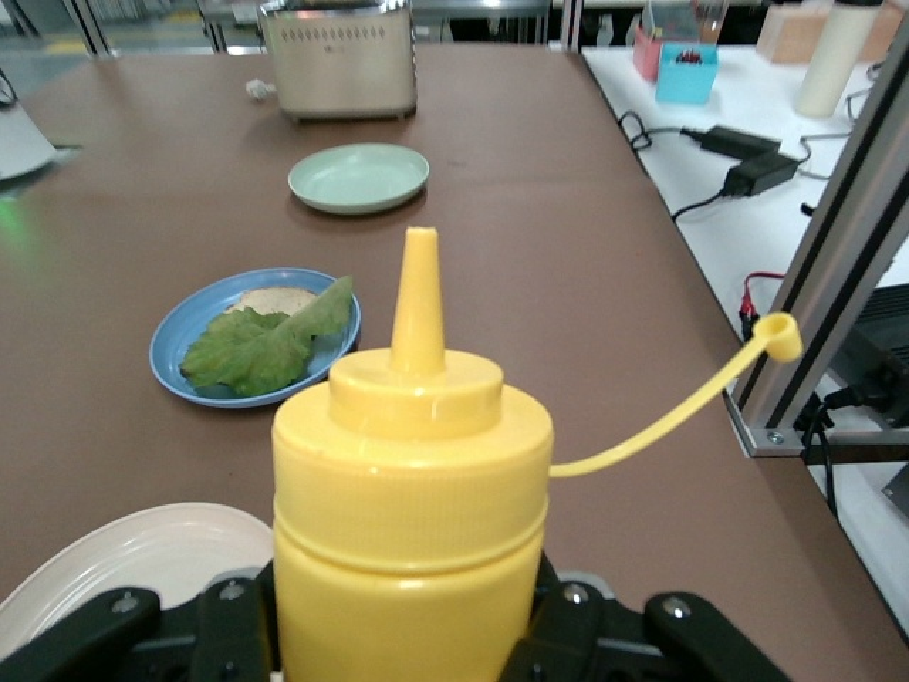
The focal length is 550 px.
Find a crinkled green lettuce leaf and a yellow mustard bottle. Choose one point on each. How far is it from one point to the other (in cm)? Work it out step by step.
Crinkled green lettuce leaf: pixel (253, 354), depth ≈ 48.9 cm
Yellow mustard bottle: pixel (412, 458), depth ≈ 8.7 cm
Offset across the image ≈ 17.5 cm
Depth offset = 48.9 - 8.7 = 40.2 cm
Total distance = √(offset across the image² + depth offset²) = √(17.5² + 40.2²) = 43.8 cm
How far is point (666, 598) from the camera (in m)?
0.109
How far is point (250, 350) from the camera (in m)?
0.491
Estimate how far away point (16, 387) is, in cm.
51.1
